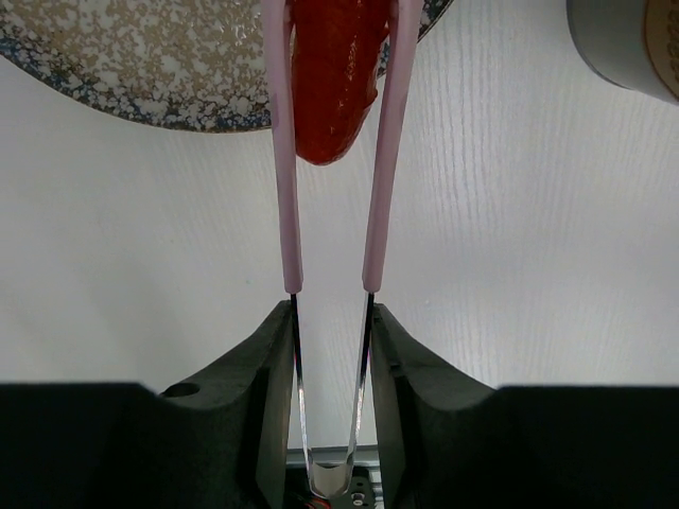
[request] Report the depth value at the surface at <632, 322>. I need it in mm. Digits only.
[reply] 286
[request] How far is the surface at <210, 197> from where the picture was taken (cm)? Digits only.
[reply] 25.3
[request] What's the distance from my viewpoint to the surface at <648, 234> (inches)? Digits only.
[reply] 9.8
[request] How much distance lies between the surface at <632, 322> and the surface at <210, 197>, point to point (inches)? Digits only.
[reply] 11.7
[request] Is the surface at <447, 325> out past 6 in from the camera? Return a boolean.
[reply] true
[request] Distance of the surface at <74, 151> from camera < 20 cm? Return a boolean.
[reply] false
